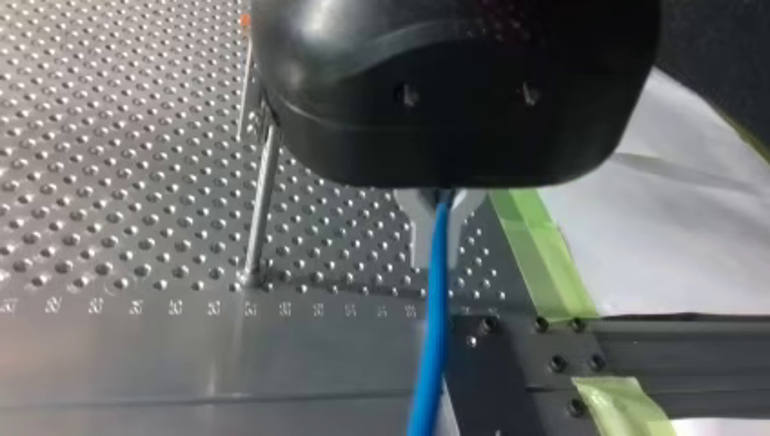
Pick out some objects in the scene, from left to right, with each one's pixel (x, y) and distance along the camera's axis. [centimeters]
metal rod: [271, 149]; 26.6 cm
black screw: [489, 324]; 35.4 cm
green tape: [542, 255]; 42.6 cm
black screw: [558, 364]; 35.3 cm
black screw: [576, 407]; 33.7 cm
black screw: [596, 362]; 36.6 cm
green tape: [616, 406]; 34.1 cm
white paper sheet: [678, 218]; 52.2 cm

